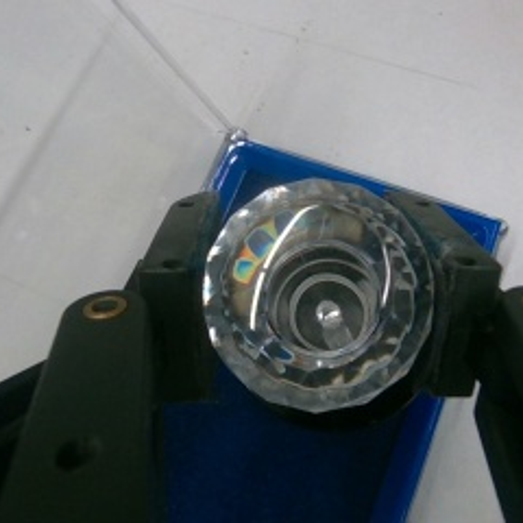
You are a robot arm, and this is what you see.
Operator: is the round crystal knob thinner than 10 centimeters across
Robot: yes
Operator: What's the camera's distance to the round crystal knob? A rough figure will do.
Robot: 9 centimeters
